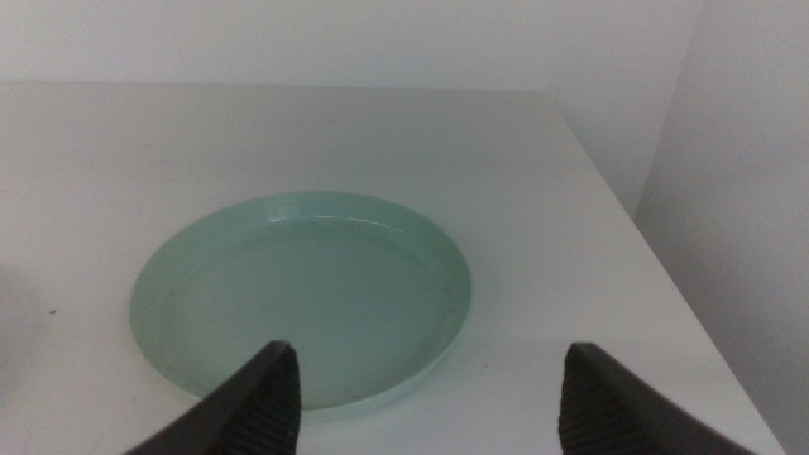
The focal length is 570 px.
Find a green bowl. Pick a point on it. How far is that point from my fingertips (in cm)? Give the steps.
Where the fingertips would meet: pixel (431, 384), depth ≈ 11.9 cm
Green bowl: pixel (304, 293), depth ≈ 34.1 cm
Forward = object depth - fingertip depth = 34.1 - 11.9 = 22.2 cm
Right of the fingertips ≈ -6.2 cm
Down from the fingertips ≈ 0.6 cm
Distance = √(forward² + right² + down²) = √(22.2² + (-6.2)² + 0.6²) = 23.1 cm
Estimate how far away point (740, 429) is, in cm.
26.9
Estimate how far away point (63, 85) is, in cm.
60.7
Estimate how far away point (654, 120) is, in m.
0.650
